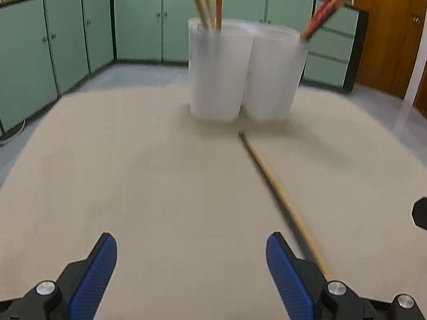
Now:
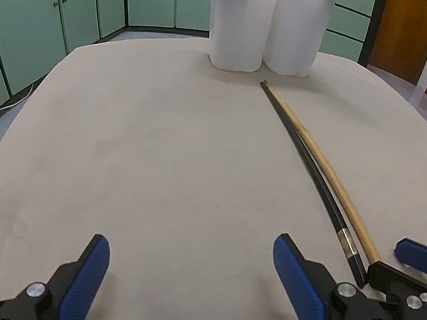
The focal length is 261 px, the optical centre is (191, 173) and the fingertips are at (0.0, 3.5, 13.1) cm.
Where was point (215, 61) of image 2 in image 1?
[195, 111]
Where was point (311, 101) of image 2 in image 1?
[289, 148]
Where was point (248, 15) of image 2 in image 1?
[224, 68]
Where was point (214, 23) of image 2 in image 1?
[192, 75]
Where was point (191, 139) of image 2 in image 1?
[172, 202]
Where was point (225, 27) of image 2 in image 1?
[202, 81]
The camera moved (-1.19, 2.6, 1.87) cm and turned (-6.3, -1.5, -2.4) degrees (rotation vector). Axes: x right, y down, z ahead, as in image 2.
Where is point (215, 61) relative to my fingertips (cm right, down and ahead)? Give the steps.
Same point in image 1: (195, 111)
Lens distortion: too large to triangulate
Depth by eye ~ 29.6 cm
Right of the camera ~ 2.9 cm
Down from the camera ~ -13.6 cm
Offset = (right, down, depth) - fingertips = (2.9, -13.6, 29.6) - (0.0, 3.5, 13.1) = (2.9, -17.1, 16.5) cm
Between the fingers? no
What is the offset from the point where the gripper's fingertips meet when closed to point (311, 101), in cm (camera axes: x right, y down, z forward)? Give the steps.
Same point in image 1: (289, 148)
Lens distortion: too large to triangulate
Depth by eye ~ 26.0 cm
Right of the camera ~ 13.2 cm
Down from the camera ~ -8.0 cm
Offset = (right, down, depth) - fingertips = (13.2, -8.0, 26.0) - (0.0, 3.5, 13.1) = (13.2, -11.5, 12.9) cm
Between the fingers? no
